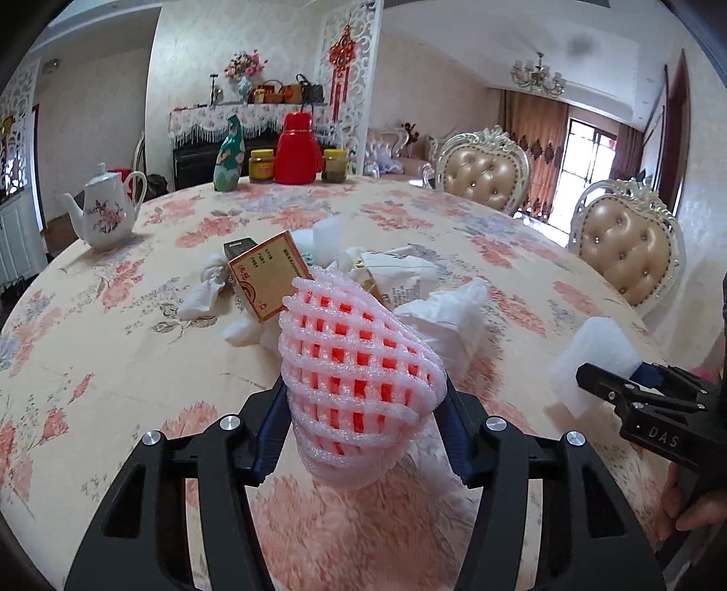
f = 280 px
How do pixel (236, 367) and pixel (183, 217) compare, which is closer to the camera? Reply in plain English. -> From the camera's viewpoint, the closer of pixel (236, 367) and pixel (183, 217) is pixel (236, 367).
How do pixel (474, 121) and pixel (542, 256) compare, which is closer to the camera? Reply in plain English. -> From the camera's viewpoint, the closer of pixel (474, 121) and pixel (542, 256) is pixel (542, 256).
How do pixel (566, 340) and pixel (490, 97) compare, which is closer to the camera? Reply in plain English. -> From the camera's viewpoint, the closer of pixel (566, 340) and pixel (490, 97) is pixel (566, 340).
Camera distance of pixel (550, 426)? Reply in plain English. -> Pixel (550, 426) sits 18.4 cm from the camera.
Let me check the distance from pixel (474, 121) to pixel (183, 217). Reply in plain English. -> The segment joining pixel (474, 121) and pixel (183, 217) has a length of 548.5 cm.
For the log: distance between pixel (236, 367) and pixel (490, 97)? Reply in plain English. -> The segment joining pixel (236, 367) and pixel (490, 97) has a length of 628.1 cm.
